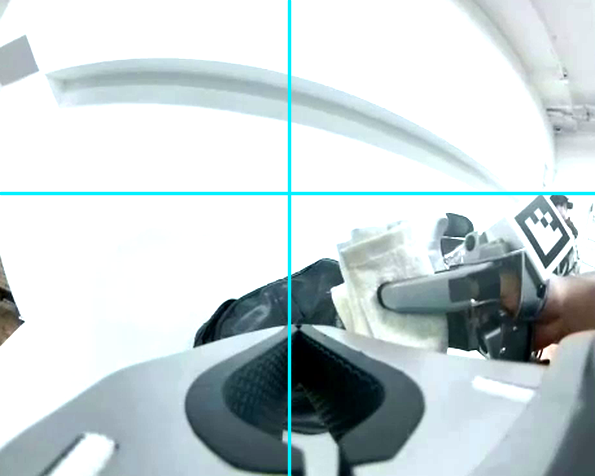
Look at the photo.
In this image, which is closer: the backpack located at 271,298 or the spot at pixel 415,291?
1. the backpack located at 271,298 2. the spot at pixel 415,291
2.

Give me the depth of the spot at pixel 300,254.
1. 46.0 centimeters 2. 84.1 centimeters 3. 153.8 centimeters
2.

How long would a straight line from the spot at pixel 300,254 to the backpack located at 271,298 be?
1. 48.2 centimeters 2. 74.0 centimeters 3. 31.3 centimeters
1.

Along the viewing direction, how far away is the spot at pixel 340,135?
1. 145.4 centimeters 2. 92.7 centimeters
2.

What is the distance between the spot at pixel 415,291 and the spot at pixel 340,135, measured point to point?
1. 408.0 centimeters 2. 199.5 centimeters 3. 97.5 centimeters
3.

